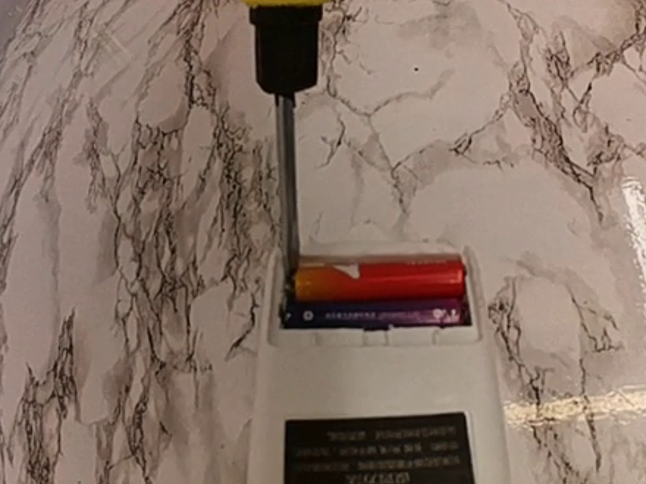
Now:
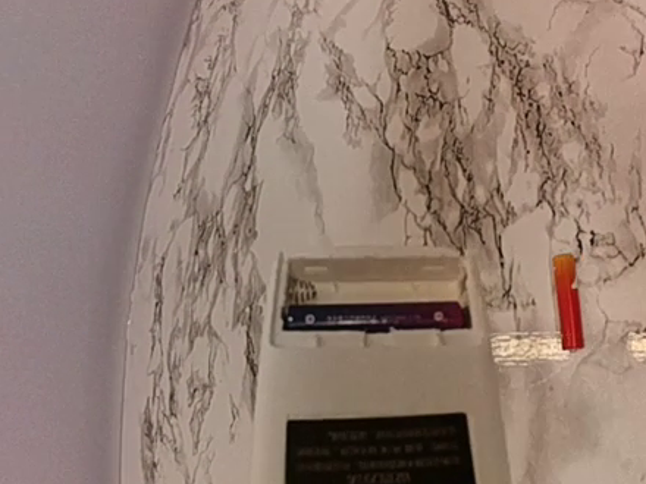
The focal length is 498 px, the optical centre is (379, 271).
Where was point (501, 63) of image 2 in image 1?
[220, 146]
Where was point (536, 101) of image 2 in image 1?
[239, 184]
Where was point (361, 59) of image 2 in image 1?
[114, 128]
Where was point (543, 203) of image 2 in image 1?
[228, 278]
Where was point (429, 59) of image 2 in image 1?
[165, 136]
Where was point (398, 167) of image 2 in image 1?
[120, 235]
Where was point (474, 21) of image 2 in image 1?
[210, 104]
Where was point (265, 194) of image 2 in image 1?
[17, 248]
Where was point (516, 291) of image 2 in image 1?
[197, 356]
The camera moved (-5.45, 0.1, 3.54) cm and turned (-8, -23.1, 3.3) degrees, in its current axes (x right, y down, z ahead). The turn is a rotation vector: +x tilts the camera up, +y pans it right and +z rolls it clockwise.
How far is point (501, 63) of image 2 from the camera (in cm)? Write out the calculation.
In image 1: (220, 146)
Lens distortion: too large to triangulate
Estimated depth ~ 26.3 cm
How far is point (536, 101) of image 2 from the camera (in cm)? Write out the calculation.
In image 1: (239, 184)
Lens distortion: too large to triangulate
Estimated depth ~ 24.4 cm
